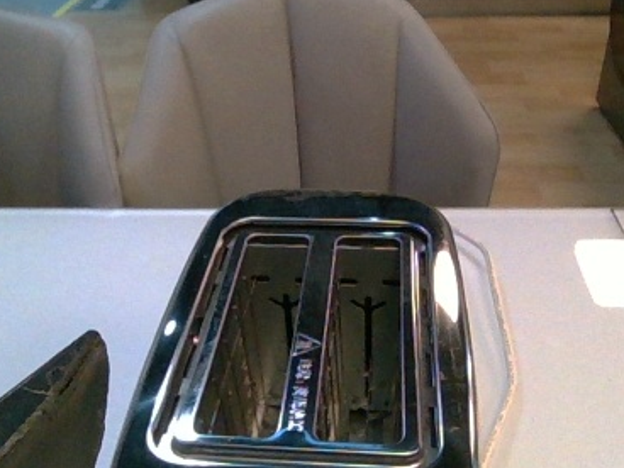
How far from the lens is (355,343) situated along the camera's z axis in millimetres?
433

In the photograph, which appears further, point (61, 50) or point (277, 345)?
point (61, 50)

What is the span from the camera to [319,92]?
35.92 inches

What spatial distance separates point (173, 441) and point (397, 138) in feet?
2.30

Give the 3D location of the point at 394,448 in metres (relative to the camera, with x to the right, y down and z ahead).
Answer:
(0.033, 0.085, 0.271)

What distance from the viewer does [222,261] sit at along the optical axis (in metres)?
0.38

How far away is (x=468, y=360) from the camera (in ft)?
1.01

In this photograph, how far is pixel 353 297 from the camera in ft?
1.34

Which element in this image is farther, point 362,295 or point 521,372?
point 521,372

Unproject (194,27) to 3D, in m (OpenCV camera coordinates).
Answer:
(-0.148, -0.259, 0.842)

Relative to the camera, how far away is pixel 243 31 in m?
0.87

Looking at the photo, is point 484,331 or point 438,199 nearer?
point 484,331

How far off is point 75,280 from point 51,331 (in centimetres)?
7.2

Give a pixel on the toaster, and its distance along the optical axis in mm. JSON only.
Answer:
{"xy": [304, 370], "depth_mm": 305}

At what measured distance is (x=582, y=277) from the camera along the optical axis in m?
0.64

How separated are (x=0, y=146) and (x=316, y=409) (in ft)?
2.51

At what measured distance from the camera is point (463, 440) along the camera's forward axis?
0.896 ft

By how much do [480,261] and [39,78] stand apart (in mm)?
581
